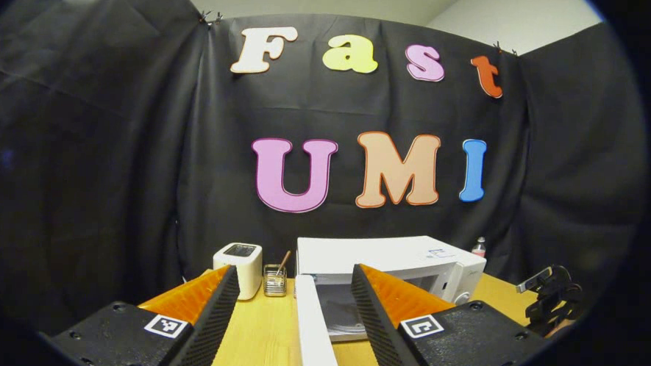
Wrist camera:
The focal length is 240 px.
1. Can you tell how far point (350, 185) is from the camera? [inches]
32.5
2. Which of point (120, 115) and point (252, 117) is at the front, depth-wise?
point (120, 115)
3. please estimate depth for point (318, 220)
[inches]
32.2
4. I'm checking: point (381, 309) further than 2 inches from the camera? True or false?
True.
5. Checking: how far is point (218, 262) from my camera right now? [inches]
22.1
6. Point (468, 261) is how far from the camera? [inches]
15.8
